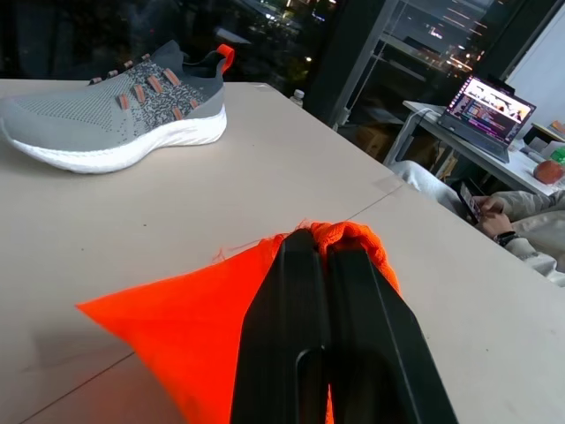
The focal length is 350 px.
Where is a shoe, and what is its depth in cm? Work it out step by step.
Location: (114, 110)
Edge pixels: (113, 78), (137, 161)
Span in pixels = √((137 − 113)² + (161 − 78)²) = 86 px
Actual span ≈ 8.5 cm
Depth = focal length × actual span ÷ span in pixels = 350 × 8.5 ÷ 86 = 34.6 cm
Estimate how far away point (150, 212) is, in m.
0.33
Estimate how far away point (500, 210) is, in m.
1.02
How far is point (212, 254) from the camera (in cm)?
31.9
